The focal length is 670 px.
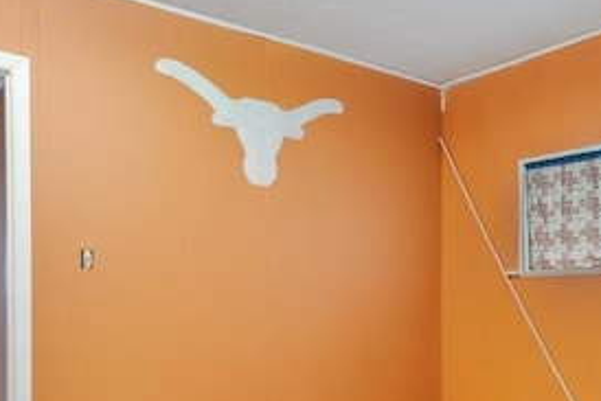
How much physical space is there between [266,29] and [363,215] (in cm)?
104

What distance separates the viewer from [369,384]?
3.50 meters

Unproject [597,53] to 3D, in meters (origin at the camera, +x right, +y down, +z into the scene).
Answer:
(1.42, -0.69, 3.16)

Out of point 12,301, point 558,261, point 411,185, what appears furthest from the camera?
point 411,185

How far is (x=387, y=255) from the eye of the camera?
3691 mm

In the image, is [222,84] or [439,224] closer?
[222,84]

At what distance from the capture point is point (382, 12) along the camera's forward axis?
3094 millimetres

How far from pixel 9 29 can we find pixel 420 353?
2493 millimetres

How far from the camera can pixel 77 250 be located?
2761 millimetres

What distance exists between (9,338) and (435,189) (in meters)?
2.38

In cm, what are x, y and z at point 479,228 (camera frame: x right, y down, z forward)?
(101, 16, 368)

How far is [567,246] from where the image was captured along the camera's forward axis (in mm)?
3121

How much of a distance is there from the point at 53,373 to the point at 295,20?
185 centimetres

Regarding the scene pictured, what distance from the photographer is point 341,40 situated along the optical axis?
3.46 metres

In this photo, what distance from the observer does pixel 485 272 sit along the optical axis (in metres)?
3.60

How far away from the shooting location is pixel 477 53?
11.6ft

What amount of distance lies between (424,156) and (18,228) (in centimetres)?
221

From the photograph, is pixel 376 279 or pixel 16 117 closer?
pixel 16 117

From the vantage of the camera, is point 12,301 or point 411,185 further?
point 411,185

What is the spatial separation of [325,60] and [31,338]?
1.96 metres

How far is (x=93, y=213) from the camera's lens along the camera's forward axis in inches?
111

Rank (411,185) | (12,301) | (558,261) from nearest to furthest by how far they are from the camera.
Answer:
(12,301) → (558,261) → (411,185)

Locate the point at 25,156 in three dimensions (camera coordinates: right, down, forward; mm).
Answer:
(-1000, -140, 2693)
